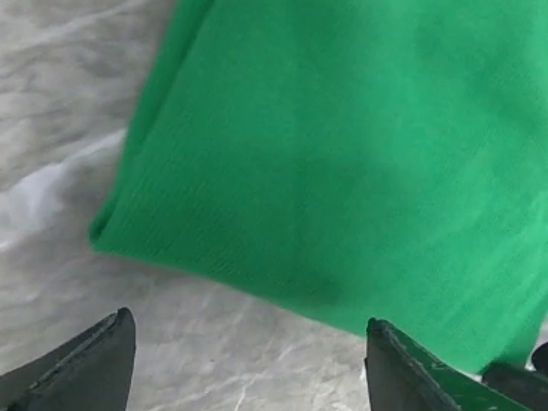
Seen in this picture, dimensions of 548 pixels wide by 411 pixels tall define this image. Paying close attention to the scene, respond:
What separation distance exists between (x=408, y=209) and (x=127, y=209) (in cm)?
8.8

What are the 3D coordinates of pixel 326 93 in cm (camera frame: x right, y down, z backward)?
(1.5, -3.1, -16.5)

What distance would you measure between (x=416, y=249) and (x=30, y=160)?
122 mm

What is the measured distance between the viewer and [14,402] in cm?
8.5

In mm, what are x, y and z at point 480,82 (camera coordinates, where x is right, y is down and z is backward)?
(63, -37, -182)

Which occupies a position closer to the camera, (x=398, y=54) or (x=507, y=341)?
(x=398, y=54)

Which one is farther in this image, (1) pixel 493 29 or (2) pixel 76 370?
(1) pixel 493 29

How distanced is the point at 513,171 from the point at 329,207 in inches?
2.72

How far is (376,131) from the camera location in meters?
0.175

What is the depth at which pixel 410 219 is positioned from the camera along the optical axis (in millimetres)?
190

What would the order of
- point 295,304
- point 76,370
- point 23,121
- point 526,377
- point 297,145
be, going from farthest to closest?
point 526,377 > point 295,304 > point 297,145 > point 23,121 > point 76,370

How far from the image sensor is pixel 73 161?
0.154m

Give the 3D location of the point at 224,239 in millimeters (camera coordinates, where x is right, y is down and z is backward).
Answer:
(-15, 10, -171)

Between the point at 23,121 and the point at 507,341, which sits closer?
the point at 23,121

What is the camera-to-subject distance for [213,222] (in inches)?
6.62

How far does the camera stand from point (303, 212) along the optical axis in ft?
0.577

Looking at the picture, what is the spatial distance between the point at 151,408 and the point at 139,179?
3.36 inches

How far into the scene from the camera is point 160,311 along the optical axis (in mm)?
183

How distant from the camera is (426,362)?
4.30 inches

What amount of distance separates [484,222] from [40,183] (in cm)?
14.4

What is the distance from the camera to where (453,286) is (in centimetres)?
21.0

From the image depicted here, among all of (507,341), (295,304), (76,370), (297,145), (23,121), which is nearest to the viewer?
(76,370)

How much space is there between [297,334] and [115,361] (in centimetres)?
9.5
